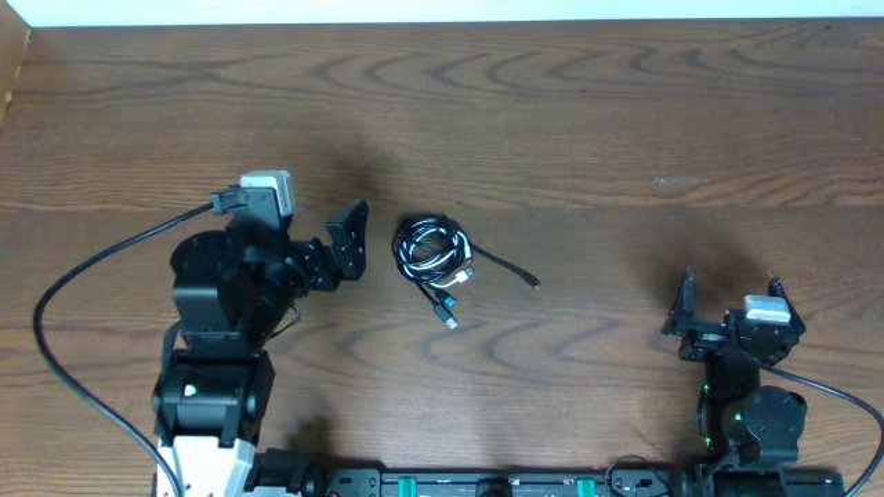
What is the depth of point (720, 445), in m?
0.651
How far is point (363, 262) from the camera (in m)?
0.643
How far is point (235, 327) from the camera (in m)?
0.515
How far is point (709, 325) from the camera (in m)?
0.691
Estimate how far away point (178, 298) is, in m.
0.484
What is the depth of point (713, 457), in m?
0.708
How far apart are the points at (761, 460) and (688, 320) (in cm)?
16.8
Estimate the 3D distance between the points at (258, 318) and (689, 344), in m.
0.457
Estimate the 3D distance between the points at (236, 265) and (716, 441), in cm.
51.0
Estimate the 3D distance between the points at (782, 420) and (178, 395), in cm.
53.1
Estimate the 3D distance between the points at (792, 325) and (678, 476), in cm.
21.0
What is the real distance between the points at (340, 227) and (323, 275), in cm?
5.3
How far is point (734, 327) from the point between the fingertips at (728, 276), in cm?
8.3
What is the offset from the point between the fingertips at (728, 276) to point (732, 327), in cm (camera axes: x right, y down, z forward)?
-2.3, 5.3, -6.1
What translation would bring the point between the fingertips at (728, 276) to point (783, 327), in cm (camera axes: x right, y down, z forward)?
3.7, 5.4, -5.2
